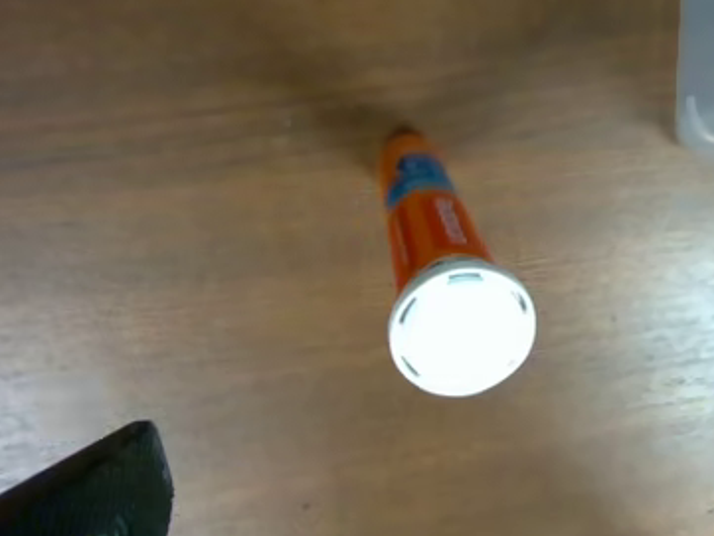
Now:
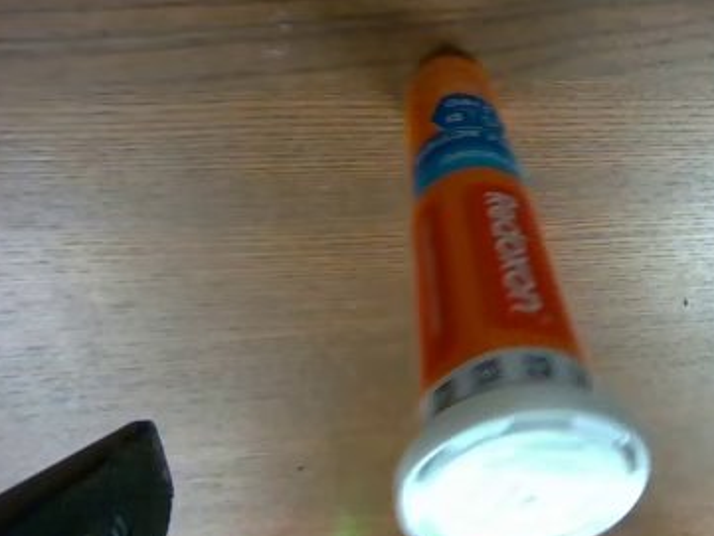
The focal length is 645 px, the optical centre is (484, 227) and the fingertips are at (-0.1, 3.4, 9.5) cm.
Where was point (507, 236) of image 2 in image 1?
[447, 215]
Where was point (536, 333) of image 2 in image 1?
[465, 249]
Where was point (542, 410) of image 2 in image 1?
[464, 268]
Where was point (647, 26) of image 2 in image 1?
[545, 102]
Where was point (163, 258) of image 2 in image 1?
[192, 311]
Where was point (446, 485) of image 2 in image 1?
[417, 322]
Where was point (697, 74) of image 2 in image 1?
[586, 133]
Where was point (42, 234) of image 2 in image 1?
[97, 297]
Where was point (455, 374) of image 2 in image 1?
[418, 270]
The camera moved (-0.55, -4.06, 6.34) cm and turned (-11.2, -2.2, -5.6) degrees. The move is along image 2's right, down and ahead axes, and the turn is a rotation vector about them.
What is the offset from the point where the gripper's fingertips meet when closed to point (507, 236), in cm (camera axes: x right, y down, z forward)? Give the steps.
In image 1: (447, 215)
Lens distortion: small
With the camera's turn undone = (447, 215) rotated by (11.2, 2.2, 5.6) degrees = (479, 85)
Parallax in y = 85 - 236 = -151 px
Pixels from centre = 85 - 227 = -142 px
Depth = (focal length × move down - pixels from centre × move ahead) / parallax = (645 × (-4.06) - (-142) × 6.34) / (-151) = (-2618.7 - (-900.28)) / (-151) = -1718.42 / (-151) = 11.4 cm
Right of the camera = (x - centre x) × depth / focal length = (507 - 484) × 11.4 / 645 = 0.4 cm
Down from the camera = (y - centre y) × depth / focal length = (236 - 227) × 11.4 / 645 = 0.2 cm
Offset = (right, down, depth) - fingertips = (0.4, 0.2, 11.4) - (-0.1, 3.4, 9.5) = (0.5, -3.2, 1.9) cm
Between the fingers? no
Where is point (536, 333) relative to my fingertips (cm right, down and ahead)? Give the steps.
In image 1: (465, 249)
Lens distortion: small
With the camera's turn undone = (465, 249) rotated by (11.2, 2.2, 5.6) degrees = (494, 121)
Parallax in y = 121 - 333 = -212 px
Pixels from centre = 121 - 227 = -106 px
Depth = (focal length × move down - pixels from centre × move ahead) / parallax = (645 × (-4.06) - (-106) × 6.34) / (-212) = (-2618.7 - (-672.04)) / (-212) = -1946.66 / (-212) = 9.2 cm
Right of the camera = (x - centre x) × depth / focal length = (536 - 484) × 9.2 / 645 = 0.7 cm
Down from the camera = (y - centre y) × depth / focal length = (333 - 227) × 9.2 / 645 = 1.5 cm
Offset = (right, down, depth) - fingertips = (0.7, 1.5, 9.2) - (-0.1, 3.4, 9.5) = (0.8, -1.9, -0.3) cm
Between the fingers? no
